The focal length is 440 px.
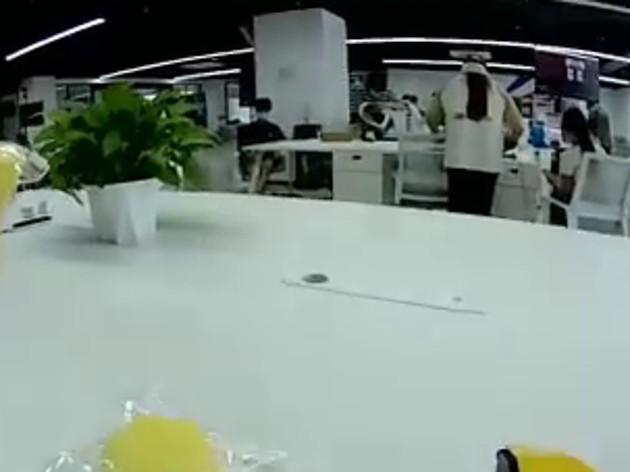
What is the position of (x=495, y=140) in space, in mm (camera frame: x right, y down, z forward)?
(1112, -582, 2471)

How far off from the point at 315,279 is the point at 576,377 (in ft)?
1.303

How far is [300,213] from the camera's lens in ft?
3.616

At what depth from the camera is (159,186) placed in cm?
86.2

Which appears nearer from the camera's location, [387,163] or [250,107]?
[387,163]

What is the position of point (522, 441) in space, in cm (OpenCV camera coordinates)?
(17.8, 16.1, 30.4)

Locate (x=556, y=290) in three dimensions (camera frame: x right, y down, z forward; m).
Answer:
(0.382, 0.076, 0.611)

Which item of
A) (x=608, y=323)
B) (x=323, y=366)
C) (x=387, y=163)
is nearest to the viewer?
(x=323, y=366)

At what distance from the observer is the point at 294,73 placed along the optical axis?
531.5cm

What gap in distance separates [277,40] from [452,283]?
5355 mm

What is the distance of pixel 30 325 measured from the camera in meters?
0.479

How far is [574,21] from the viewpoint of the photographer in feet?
14.976

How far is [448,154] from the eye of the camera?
2613 millimetres

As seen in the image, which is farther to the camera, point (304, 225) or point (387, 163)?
point (387, 163)

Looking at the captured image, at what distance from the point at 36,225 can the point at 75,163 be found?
406 millimetres

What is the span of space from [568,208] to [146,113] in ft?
7.438

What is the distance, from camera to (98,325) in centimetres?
49.0

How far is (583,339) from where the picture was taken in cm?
45.9

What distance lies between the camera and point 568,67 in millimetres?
2630

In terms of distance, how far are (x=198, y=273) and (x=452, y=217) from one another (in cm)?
67.1

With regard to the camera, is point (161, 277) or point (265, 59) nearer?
point (161, 277)

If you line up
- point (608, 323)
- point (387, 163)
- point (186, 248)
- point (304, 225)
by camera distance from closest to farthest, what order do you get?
point (608, 323) < point (186, 248) < point (304, 225) < point (387, 163)

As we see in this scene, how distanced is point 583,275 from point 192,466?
0.714 m
